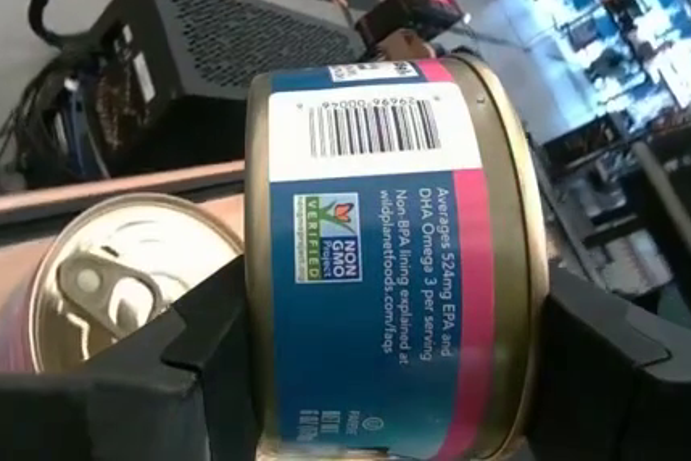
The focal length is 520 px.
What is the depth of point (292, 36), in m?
1.042
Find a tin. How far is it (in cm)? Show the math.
Position in the image: (395, 234)
Opposite edges: (248, 266), (545, 253)
Apparent span = sqrt((545 - 248)**2 + (266 - 253)**2) = 297 px
Real span ~ 4.5 cm
Depth = focal length * real span / apparent span = 520 * 4.5 / 297 = 7.9 cm
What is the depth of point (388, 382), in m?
0.080
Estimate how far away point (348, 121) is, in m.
0.087
